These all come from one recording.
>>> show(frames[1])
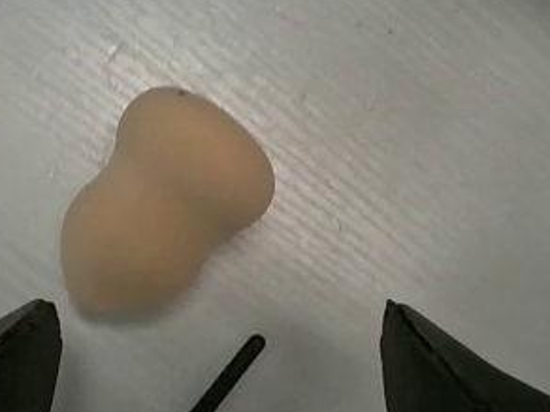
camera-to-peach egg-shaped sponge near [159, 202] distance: 16 centimeters
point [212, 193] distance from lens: 16 centimeters
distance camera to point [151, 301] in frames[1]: 17 centimeters
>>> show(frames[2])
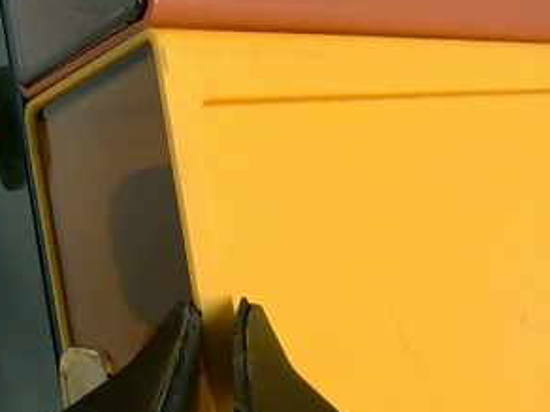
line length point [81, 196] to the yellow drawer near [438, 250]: 9 centimeters
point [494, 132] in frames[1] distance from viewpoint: 20 centimeters
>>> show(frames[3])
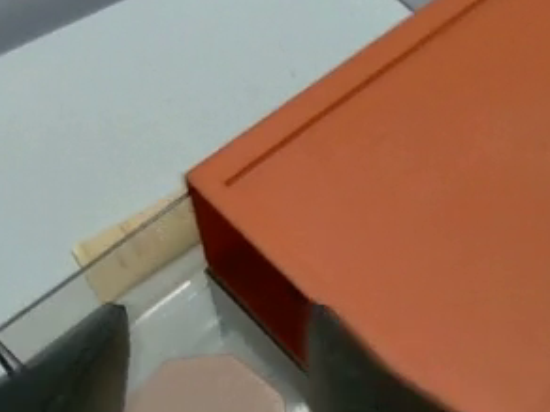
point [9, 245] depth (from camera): 53 centimeters
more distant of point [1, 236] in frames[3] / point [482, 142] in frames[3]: Point [1, 236] in frames[3]
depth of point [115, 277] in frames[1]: 16 centimeters
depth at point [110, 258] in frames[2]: 16 centimeters
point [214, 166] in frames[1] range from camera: 16 centimeters
